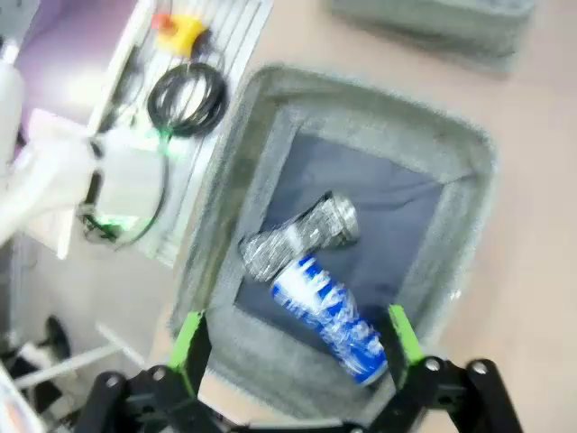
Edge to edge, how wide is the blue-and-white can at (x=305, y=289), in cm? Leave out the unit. 4.8
